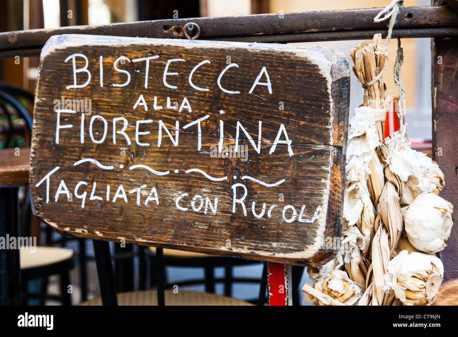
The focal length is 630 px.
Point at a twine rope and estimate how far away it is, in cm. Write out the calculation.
Pixel: (399, 79)
Edge pixels: (398, 38), (400, 124)
Apparent size = sqrt((400 - 398)^2 + (124 - 38)^2) = 86 px
Real size ≈ 11.6 cm
Distance = focal length * real size / apparent size = 630 * 11.6 / 86 = 85.0 cm
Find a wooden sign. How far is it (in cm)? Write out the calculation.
Pixel: (192, 145)
Edge pixels: (35, 126), (344, 163)
Apparent size = sqrt((344 - 35)^2 + (163 - 126)^2) = 311 px
Real size ≈ 40.6 cm
Distance = focal length * real size / apparent size = 630 * 40.6 / 311 = 82.2 cm
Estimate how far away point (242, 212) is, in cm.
80.5
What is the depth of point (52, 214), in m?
0.876
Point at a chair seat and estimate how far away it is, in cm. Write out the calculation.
Pixel: (169, 298)
Edge pixels: (79, 304), (251, 304)
Apparent size = 251 - 79 = 172 px
Real size ≈ 33.3 cm
Distance = focal length * real size / apparent size = 630 * 33.3 / 172 = 122.0 cm
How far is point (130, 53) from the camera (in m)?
0.842
